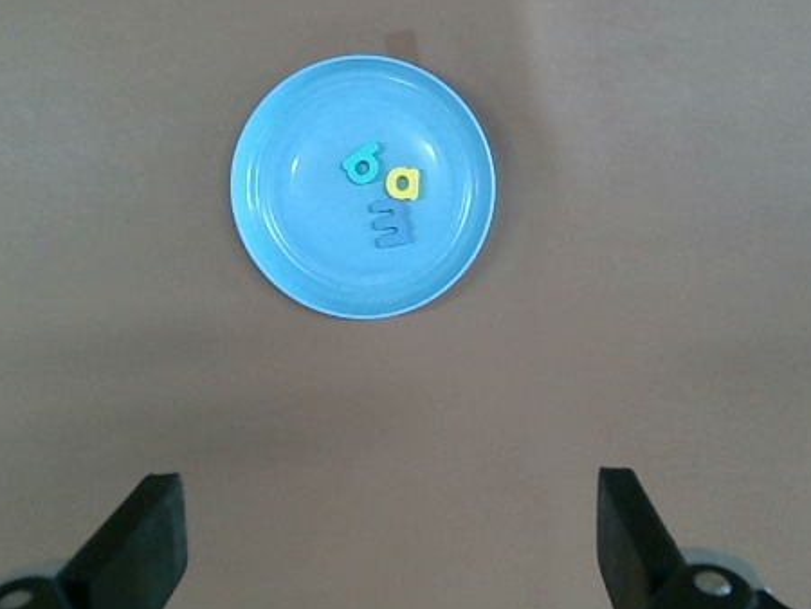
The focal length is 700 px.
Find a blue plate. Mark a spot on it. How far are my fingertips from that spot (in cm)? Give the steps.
Where the fingertips would meet: pixel (394, 484), depth ≈ 16.4 cm
Blue plate: pixel (346, 258), depth ≈ 54.4 cm
Ahead = object depth - fingertip depth = 54.4 - 16.4 = 38.0 cm
Right of the fingertips ≈ -6.1 cm
Down from the fingertips ≈ -3.3 cm
Straight-line distance = √(ahead² + right² + down²) = √(38.0² + (-6.1)² + (-3.3)²) = 38.6 cm
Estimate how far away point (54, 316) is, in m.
0.549
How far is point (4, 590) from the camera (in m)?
0.104
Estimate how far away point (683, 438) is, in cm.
56.1
